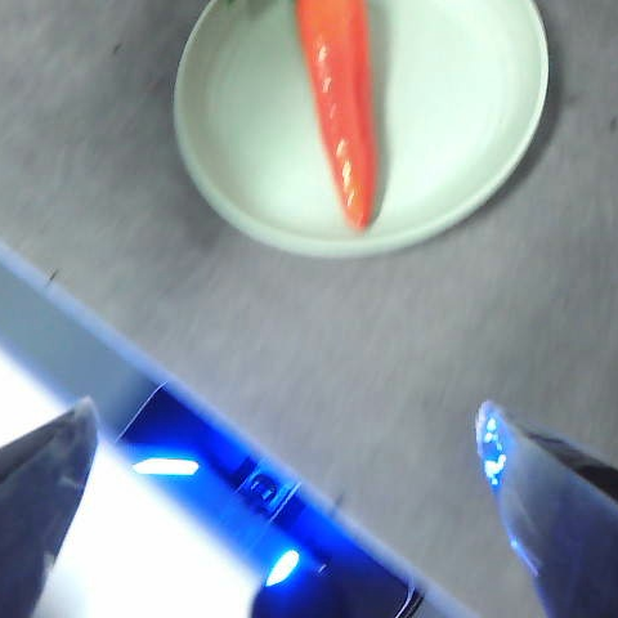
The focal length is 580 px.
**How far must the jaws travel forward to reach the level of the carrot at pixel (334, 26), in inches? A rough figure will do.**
9

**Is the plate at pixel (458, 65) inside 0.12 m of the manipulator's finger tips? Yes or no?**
no

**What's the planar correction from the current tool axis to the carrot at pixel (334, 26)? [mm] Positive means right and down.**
[+23, -99]

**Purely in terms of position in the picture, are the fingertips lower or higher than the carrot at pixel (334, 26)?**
lower

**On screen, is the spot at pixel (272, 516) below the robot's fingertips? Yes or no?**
yes

